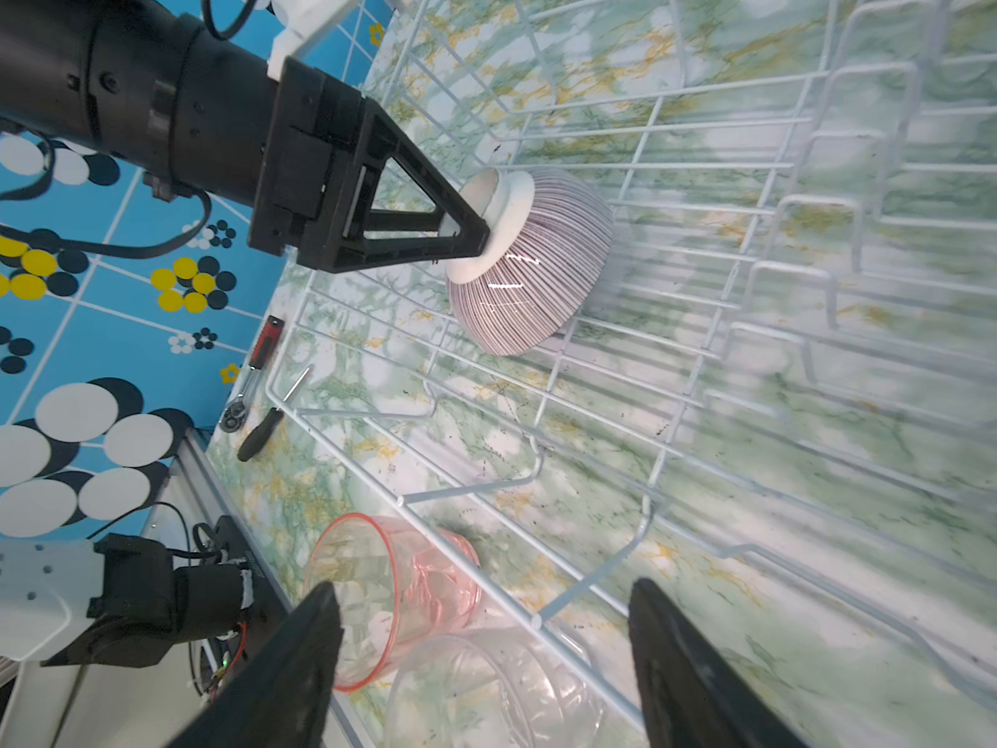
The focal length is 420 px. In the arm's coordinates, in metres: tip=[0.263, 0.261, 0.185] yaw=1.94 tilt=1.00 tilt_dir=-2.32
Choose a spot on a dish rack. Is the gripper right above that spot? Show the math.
Dish rack: pixel (729, 227)
Where the gripper would land: (657, 567)
Error right in the image ≈ 0.071 m
Error up in the image ≈ 0.177 m
Image right, in the arm's axes = (cos(yaw), sin(yaw)) = (cos(1.94), sin(1.94)) = (-0.361, 0.933)
Image up, in the arm's axes = (-sin(yaw), cos(yaw)) = (-0.933, -0.361)
Move = error right × image right + error up × image up = 0.071 × (-0.361, 0.933) + 0.177 × (-0.933, -0.361) = (-0.191, 0.002) m
Target = tip + move = (0.263, 0.261) + (-0.191, 0.002) = (0.072, 0.263) m
Distance to move = √((-0.191)² + 0.002²) = 0.191 m
Lined up (within 0.02 m)? 0.191 ≥ 0.02, so no
